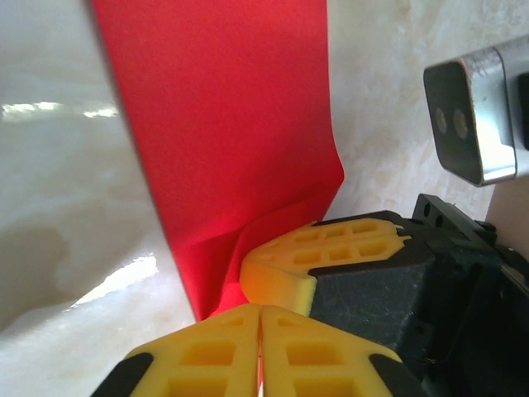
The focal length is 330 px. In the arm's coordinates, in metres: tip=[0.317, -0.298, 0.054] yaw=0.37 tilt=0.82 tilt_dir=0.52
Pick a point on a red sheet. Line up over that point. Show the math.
Red sheet: at (223, 78)
Going straight down, the gripper lands at: (188, 271)
Offset right in the picture: about 0.020 m
Offset up in the picture: about 0.065 m
Picture right, in the arm's axes = (cos(yaw), sin(yaw)) = (cos(0.37), sin(0.37)) = (0.932, 0.362)
Picture up, in the arm's axes = (-sin(yaw), cos(yaw)) = (-0.362, 0.932)
Move = offset right * picture right + offset up * picture up = 0.020 * (0.932, 0.362) + 0.065 * (-0.362, 0.932) = (-0.005, 0.068) m
Target = tip + move = (0.317, -0.298) + (-0.005, 0.068) = (0.312, -0.230) m
Distance to move = sqrt((-0.005)^2 + 0.068^2) = 0.068 m
Lined up before the move (within 0.02 m)? 0.068 >= 0.02, so no
